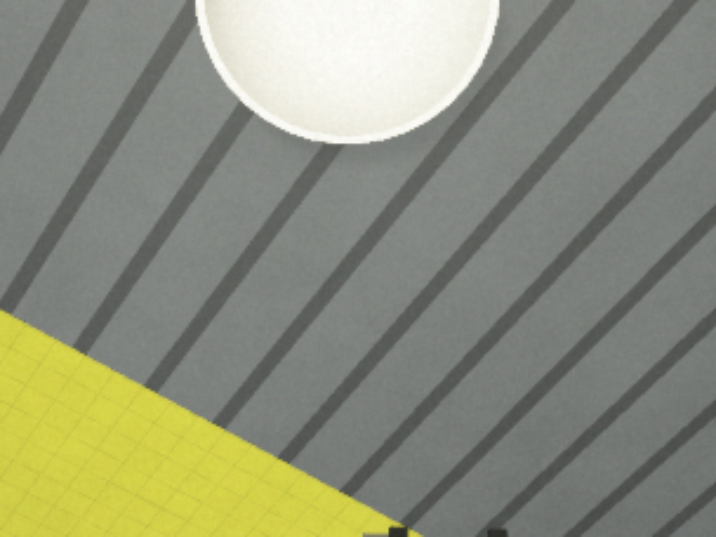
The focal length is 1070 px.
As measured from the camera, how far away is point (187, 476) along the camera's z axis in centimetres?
163.3

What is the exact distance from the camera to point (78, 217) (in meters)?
0.454

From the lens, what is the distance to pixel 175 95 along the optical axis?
1.402 ft

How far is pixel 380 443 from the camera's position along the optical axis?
51.5 cm

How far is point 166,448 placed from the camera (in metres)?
1.605

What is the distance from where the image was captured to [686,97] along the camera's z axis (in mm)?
430

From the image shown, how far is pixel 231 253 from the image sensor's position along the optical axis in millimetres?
463

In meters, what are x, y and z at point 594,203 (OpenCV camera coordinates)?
(0.100, -0.027, 0.452)

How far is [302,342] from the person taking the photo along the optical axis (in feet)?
1.594

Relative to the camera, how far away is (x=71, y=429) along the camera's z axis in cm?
158.6
